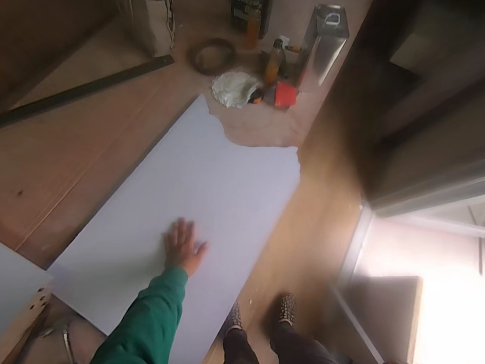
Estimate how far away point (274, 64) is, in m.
0.78
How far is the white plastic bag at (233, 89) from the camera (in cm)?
86.0
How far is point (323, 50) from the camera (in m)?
0.74
